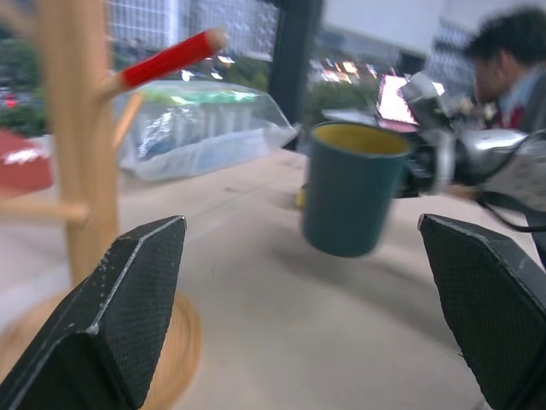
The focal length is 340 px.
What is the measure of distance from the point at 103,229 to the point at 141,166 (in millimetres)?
277

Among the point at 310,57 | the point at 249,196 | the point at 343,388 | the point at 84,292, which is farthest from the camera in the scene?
the point at 310,57

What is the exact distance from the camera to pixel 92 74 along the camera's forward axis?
5.80 inches

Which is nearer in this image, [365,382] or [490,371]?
[490,371]

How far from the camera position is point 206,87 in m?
0.56

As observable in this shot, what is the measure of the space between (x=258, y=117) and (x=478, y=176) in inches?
16.50

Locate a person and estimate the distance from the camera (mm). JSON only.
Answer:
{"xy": [512, 60], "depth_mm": 883}

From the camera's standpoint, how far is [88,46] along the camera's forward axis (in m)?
0.14

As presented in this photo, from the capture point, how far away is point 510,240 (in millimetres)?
72

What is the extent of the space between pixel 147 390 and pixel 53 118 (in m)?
0.14

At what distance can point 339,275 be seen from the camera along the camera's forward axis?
0.34 metres

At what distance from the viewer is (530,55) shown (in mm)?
862

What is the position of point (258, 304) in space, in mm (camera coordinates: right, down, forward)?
(-12, 82, 284)

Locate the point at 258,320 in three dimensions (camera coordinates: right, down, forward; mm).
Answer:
(-12, 90, 266)

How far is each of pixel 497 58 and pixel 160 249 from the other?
44.05 inches

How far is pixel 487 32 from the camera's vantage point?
921 millimetres

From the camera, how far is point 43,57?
0.14 m

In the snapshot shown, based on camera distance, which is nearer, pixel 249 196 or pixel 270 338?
pixel 270 338
